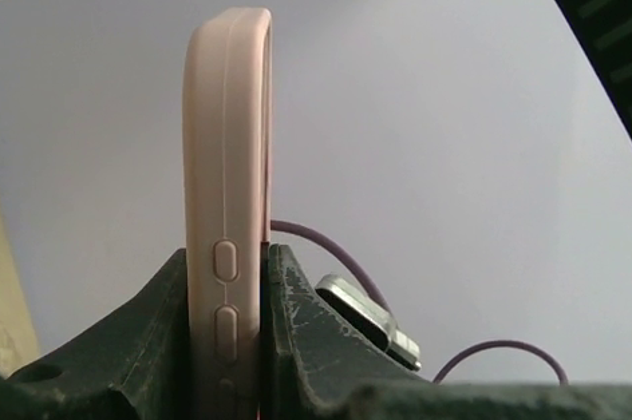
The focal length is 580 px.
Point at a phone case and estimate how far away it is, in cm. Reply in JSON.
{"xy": [225, 102], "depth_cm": 8.8}
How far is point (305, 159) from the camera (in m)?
0.854
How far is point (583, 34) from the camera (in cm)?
249.3
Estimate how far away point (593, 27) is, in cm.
242.3
